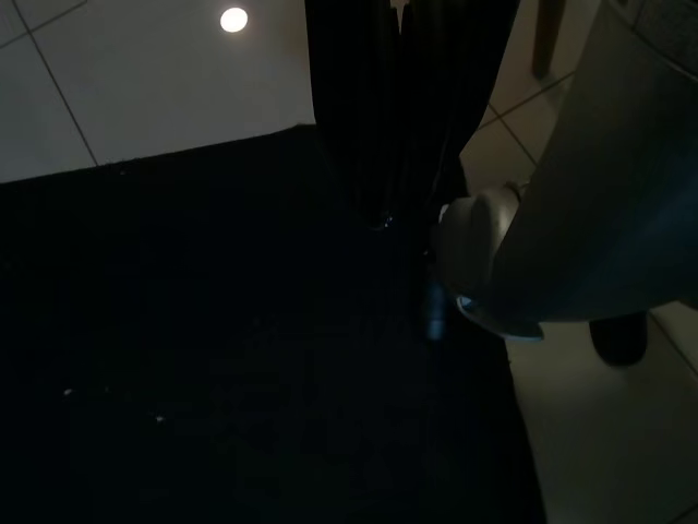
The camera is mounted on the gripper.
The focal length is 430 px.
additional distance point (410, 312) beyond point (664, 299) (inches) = 16.4
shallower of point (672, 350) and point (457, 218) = point (457, 218)
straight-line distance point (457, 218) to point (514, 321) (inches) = 4.2
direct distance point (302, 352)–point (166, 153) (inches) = 16.5
